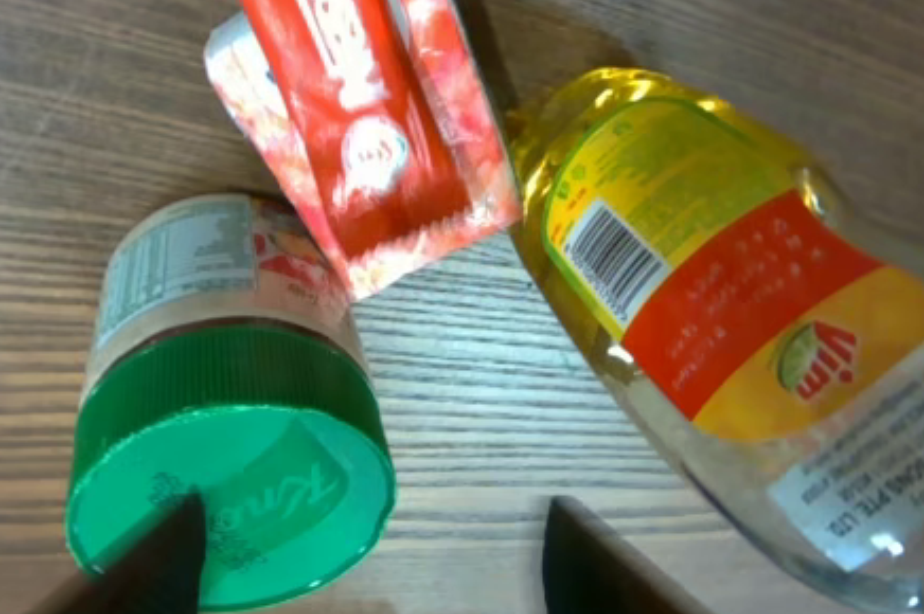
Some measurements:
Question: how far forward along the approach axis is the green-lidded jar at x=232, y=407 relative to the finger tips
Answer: 29 mm

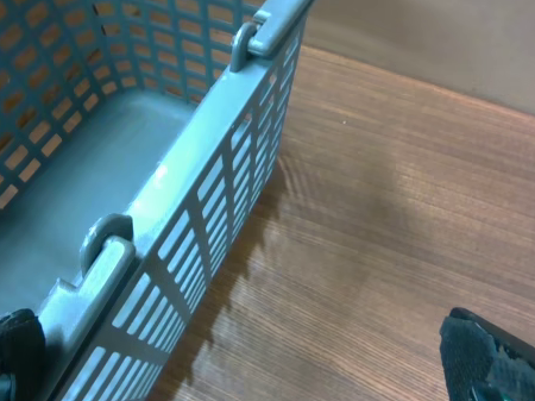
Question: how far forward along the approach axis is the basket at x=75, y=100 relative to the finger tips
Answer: 373 mm

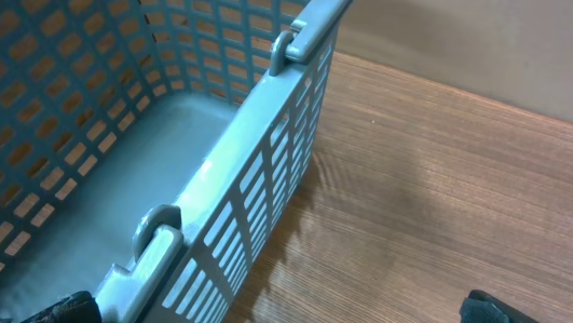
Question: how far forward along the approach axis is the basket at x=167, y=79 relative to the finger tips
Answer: 417 mm

